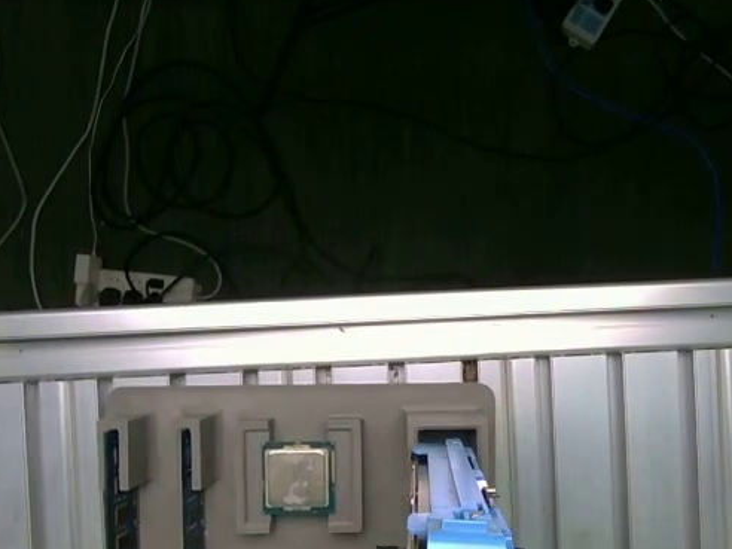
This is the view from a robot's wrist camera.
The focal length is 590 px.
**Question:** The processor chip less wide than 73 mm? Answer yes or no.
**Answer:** yes

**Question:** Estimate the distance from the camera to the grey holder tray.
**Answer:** roughly 314 mm

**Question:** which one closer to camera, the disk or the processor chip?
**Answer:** the disk

